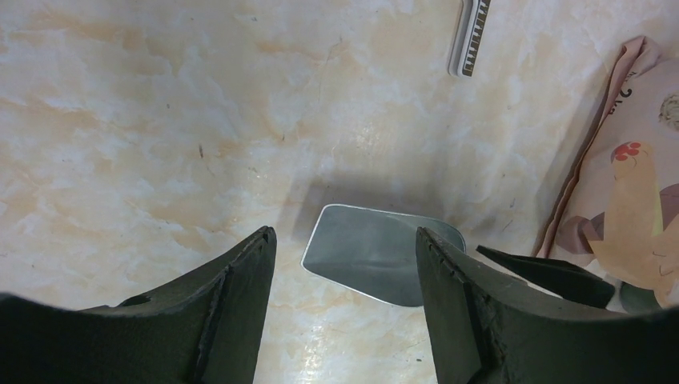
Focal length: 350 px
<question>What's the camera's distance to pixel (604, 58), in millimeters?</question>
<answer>321</answer>
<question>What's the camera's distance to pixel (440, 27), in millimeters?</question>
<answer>258</answer>
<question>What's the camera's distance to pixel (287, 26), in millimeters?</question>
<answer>223</answer>
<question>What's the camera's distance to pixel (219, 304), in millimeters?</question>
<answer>84</answer>
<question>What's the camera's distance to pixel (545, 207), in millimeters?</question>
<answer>364</answer>
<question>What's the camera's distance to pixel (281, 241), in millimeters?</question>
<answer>275</answer>
